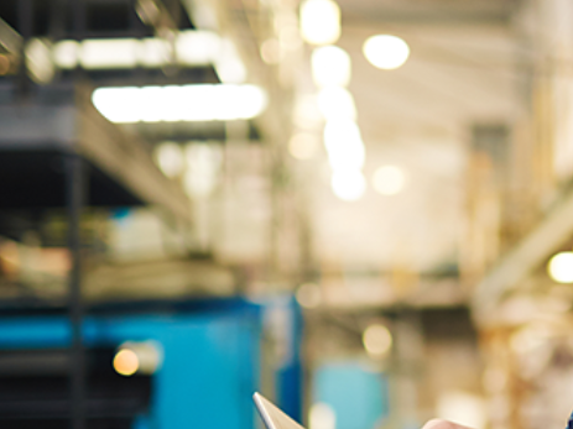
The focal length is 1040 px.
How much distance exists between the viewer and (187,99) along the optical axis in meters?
8.21

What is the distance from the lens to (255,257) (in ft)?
55.9

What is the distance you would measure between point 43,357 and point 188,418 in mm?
700

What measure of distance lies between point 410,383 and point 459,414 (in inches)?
310

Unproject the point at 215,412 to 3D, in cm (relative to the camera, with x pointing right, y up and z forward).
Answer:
(-27, -78, 420)

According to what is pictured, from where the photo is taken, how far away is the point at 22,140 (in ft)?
12.4

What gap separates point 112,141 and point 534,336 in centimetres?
1626

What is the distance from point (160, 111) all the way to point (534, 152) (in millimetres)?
14154

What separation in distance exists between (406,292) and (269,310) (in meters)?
22.8

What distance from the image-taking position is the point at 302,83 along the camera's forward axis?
17.2 meters

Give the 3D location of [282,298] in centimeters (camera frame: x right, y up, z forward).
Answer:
(-2, -66, 827)

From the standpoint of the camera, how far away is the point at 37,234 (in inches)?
277

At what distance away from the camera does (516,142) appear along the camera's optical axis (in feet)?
78.4

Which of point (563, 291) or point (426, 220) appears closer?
point (563, 291)

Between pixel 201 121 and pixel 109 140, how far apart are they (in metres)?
4.10

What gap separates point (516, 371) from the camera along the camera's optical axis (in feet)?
56.8

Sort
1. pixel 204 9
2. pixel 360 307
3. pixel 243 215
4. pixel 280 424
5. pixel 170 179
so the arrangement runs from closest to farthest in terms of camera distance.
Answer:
pixel 280 424 → pixel 170 179 → pixel 204 9 → pixel 243 215 → pixel 360 307

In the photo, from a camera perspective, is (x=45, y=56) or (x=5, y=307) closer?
(x=5, y=307)

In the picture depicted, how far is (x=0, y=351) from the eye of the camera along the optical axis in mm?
4509

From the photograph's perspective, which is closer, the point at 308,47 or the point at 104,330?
the point at 104,330

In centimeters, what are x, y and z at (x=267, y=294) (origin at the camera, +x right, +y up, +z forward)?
(-15, -68, 885)

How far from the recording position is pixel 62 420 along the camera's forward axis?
171 inches

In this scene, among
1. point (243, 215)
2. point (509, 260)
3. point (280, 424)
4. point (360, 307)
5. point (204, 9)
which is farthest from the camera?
point (360, 307)
